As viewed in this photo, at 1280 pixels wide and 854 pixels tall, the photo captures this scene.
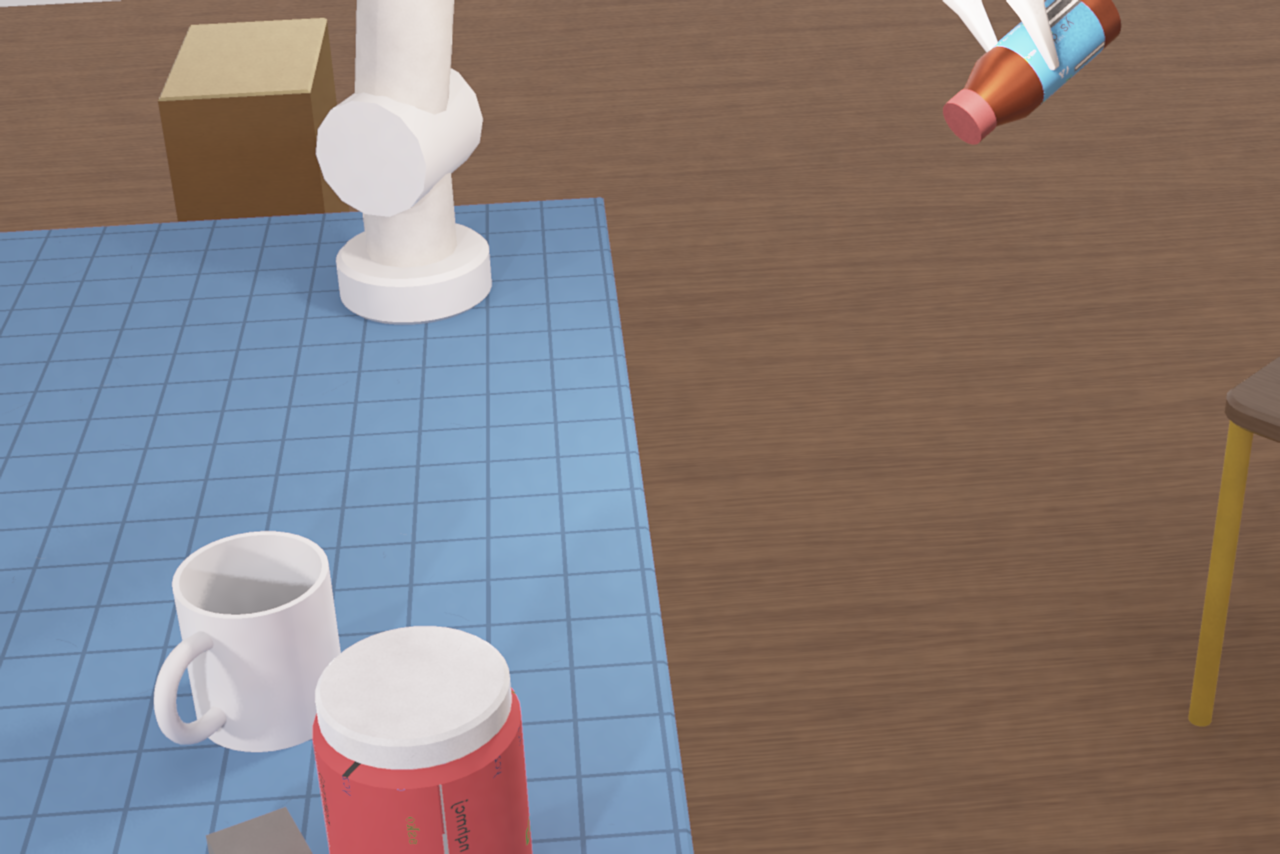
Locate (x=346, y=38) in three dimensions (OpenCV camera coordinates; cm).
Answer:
(-74.6, -98.8, 485.0)

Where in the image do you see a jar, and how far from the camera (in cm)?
[421,747], 73.0 cm

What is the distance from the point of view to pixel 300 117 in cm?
281.2

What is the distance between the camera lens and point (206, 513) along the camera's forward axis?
1.119 metres

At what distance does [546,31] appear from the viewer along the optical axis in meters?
4.846

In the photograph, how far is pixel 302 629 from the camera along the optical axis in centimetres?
90.6

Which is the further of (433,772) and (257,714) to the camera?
(257,714)

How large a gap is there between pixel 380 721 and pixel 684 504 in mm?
2141

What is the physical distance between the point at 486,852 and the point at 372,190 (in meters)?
0.626

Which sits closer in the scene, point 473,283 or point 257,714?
point 257,714

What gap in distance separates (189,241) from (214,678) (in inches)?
24.62

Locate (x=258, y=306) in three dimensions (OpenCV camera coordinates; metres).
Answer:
(-0.271, -0.086, 1.357)

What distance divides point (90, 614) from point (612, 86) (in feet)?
11.703

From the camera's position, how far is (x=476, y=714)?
742 millimetres

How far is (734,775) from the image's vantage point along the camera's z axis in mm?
2333

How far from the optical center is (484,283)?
1.345m

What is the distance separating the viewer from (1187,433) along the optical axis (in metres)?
3.007

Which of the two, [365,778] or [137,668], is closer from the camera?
[365,778]
